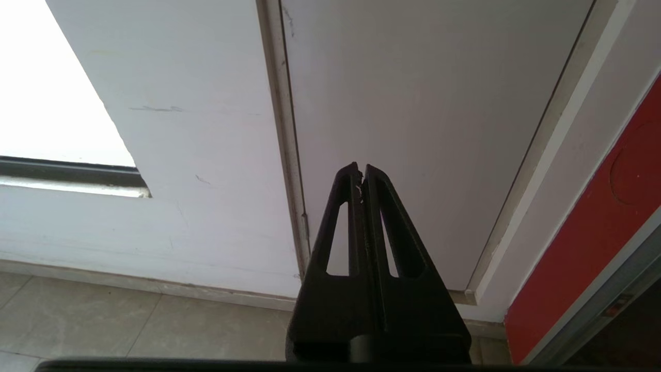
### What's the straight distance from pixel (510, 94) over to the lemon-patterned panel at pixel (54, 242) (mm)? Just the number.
not in this picture

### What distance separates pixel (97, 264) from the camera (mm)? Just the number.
1215

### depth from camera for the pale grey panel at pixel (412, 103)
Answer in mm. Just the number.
648

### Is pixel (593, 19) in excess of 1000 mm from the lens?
no

